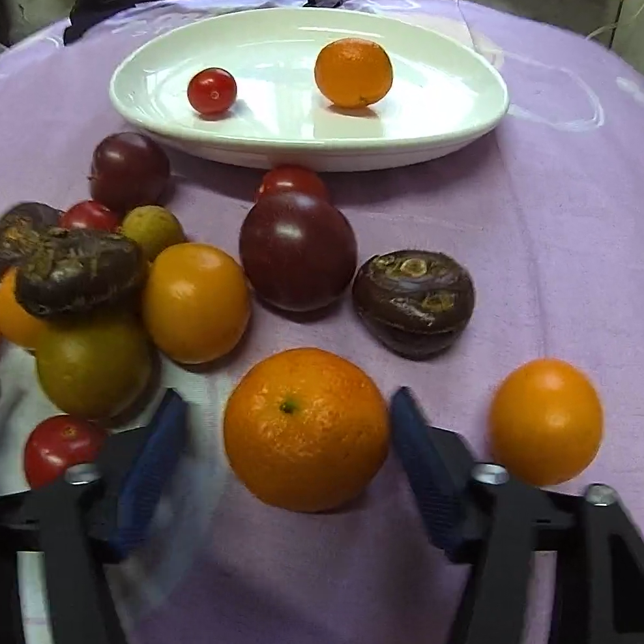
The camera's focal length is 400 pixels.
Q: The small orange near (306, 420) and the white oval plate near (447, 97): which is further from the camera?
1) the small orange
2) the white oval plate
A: 2) the white oval plate
